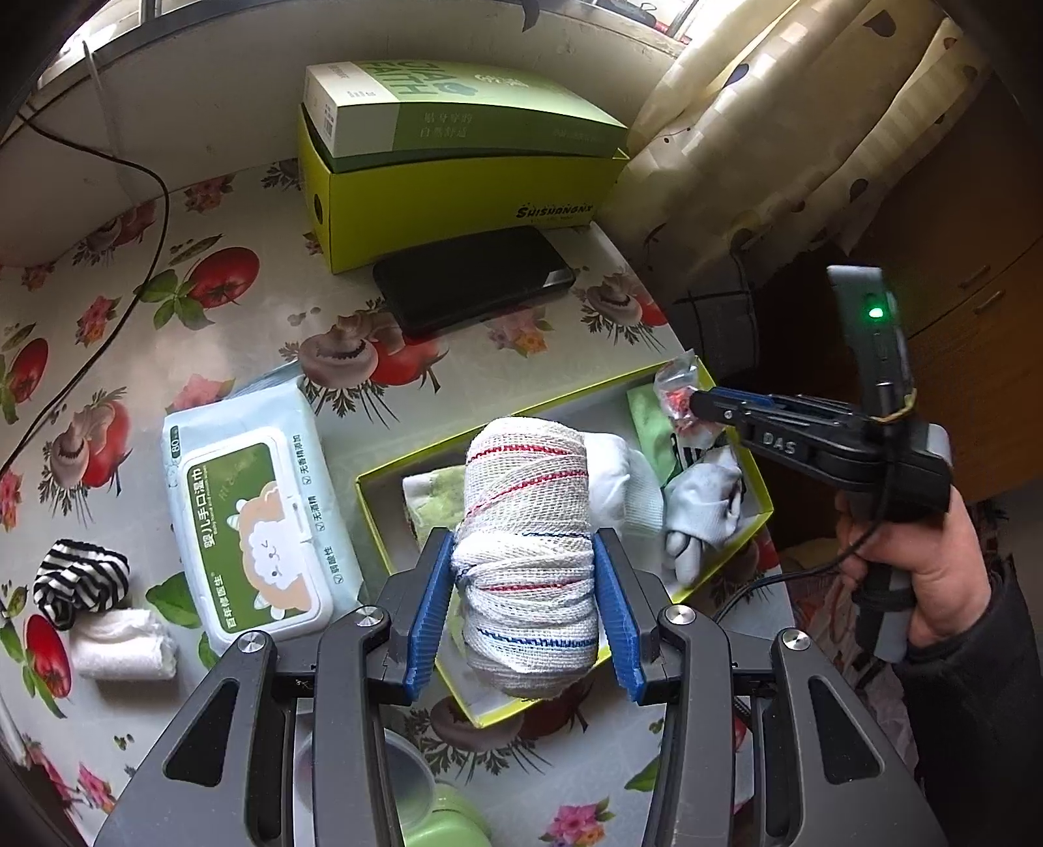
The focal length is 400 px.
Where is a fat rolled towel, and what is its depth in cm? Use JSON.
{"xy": [528, 554], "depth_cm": 9.8}
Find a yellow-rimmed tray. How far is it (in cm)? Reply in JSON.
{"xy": [755, 481], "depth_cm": 29.5}
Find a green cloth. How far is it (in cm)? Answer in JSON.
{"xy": [433, 498], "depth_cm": 20.0}
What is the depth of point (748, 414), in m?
0.178
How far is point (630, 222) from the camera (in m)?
0.383
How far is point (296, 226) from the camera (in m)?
0.278
